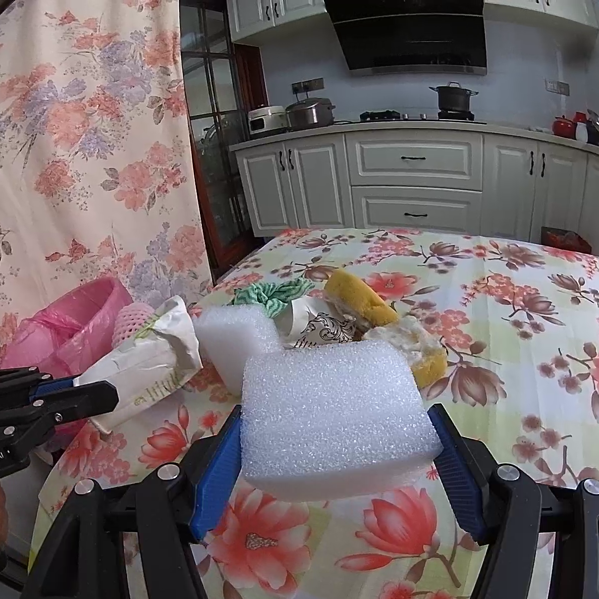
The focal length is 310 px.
**Question:** Would a student be correct in claiming the camera is closer to the yellow sponge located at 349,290 than to the white foam block located at 335,422?
**Answer:** No.

**Question:** Assuming identical actual sizes, which would cover more pixels: the yellow sponge or the white foam block located at 335,422?
**Answer:** The white foam block.

